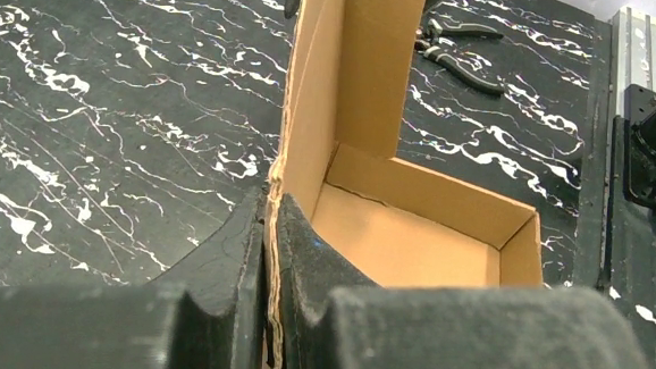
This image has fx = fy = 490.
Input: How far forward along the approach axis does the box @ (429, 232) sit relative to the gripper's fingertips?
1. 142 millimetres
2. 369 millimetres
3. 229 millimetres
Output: 1
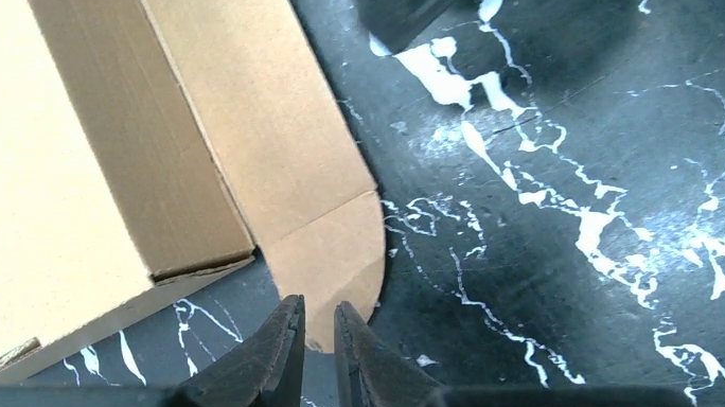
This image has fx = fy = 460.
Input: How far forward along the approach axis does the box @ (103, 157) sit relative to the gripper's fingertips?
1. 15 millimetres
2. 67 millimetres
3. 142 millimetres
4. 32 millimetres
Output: 4
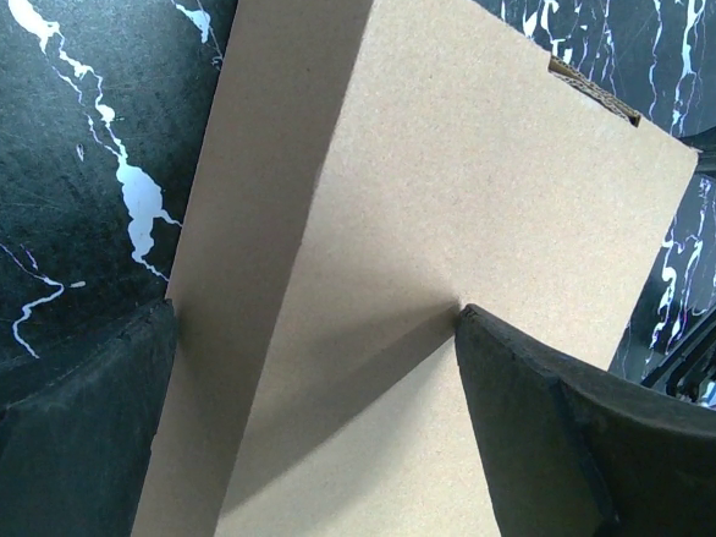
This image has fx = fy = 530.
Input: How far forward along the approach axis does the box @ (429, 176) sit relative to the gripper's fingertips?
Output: 10 millimetres.
